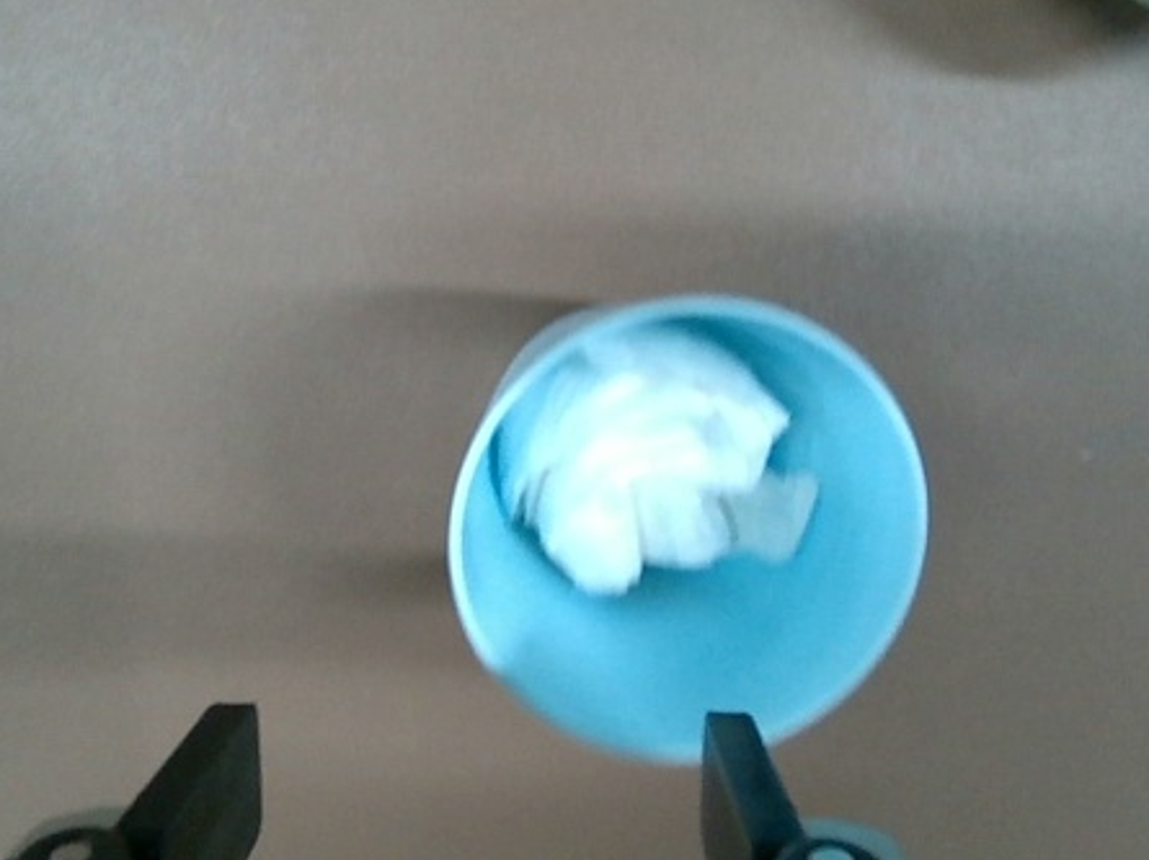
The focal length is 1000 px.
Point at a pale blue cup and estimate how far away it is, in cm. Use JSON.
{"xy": [760, 639], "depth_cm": 19.2}
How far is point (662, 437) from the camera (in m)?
0.193
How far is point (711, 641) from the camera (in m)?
0.198
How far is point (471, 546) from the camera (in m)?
0.181
